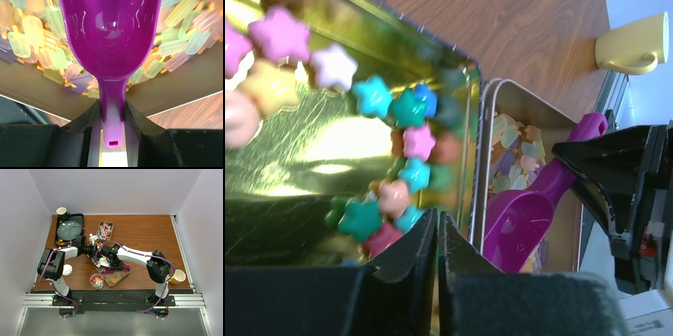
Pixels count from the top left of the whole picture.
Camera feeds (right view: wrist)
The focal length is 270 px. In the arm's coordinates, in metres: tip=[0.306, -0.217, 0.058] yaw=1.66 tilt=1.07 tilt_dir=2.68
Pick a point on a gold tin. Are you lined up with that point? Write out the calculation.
Gold tin: at (316, 151)
Spot straight below the gripper: (403, 208)
Gap right in the picture: about -0.049 m
Gap up in the picture: about 0.034 m
Picture right, in the arm's axes = (cos(yaw), sin(yaw)) = (cos(1.66), sin(1.66)) = (-0.089, 0.996)
Picture up, in the arm's axes = (-sin(yaw), cos(yaw)) = (-0.996, -0.089)
Move = gap right * picture right + gap up * picture up = -0.049 * (-0.089, 0.996) + 0.034 * (-0.996, -0.089) = (-0.030, -0.052) m
Target = tip + move = (0.306, -0.217) + (-0.030, -0.052) = (0.276, -0.269) m
Length of the move = sqrt((-0.030)^2 + (-0.052)^2) = 0.060 m
Lined up (within 0.02 m)? 0.060 >= 0.02, so no
